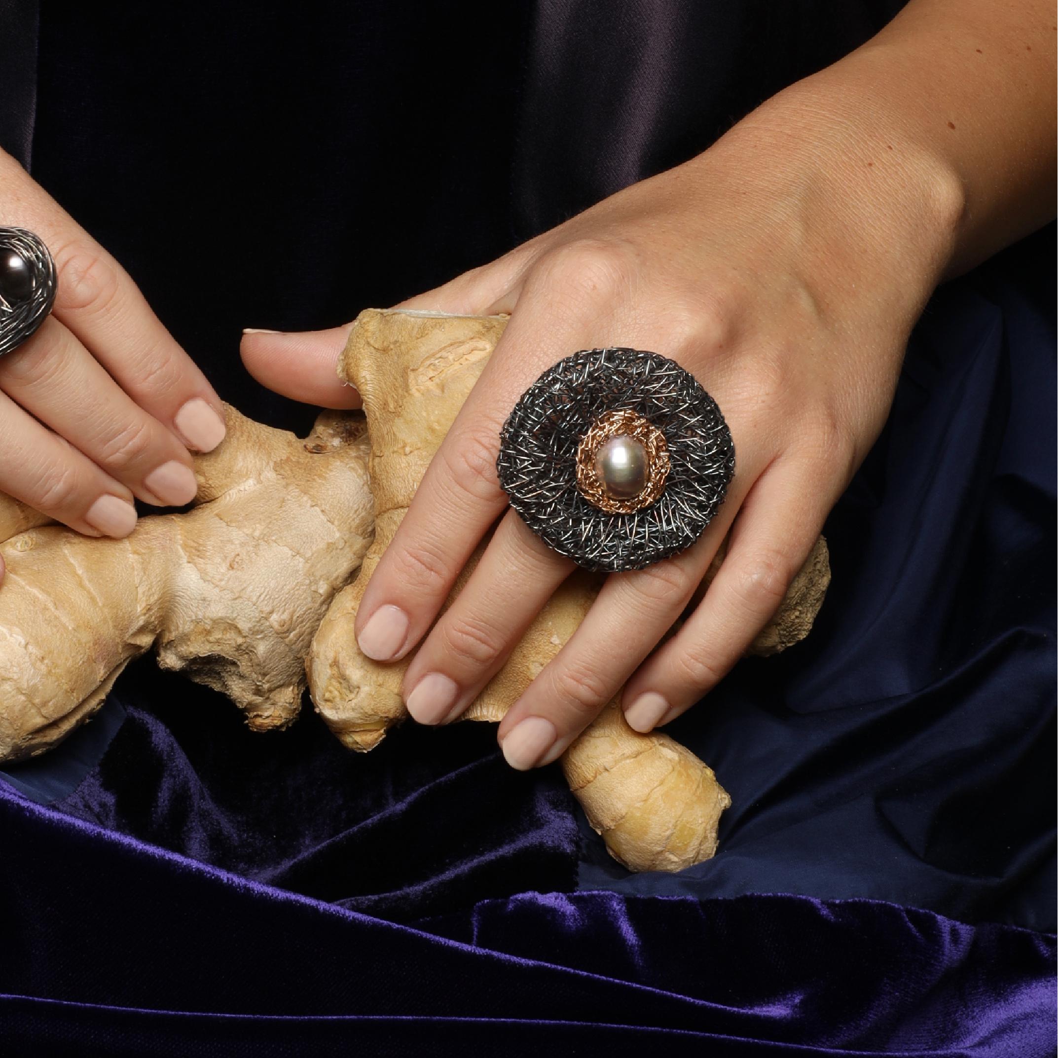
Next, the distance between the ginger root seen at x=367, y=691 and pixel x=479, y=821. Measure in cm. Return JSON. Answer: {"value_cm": 4.9}
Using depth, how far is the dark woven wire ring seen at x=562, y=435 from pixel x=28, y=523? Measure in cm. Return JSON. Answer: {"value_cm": 13.9}
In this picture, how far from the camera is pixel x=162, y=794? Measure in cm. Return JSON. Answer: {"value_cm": 40.3}
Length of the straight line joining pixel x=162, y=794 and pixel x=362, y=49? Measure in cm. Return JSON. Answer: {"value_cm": 21.6}
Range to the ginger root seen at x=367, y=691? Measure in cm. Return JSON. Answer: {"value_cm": 39.0}
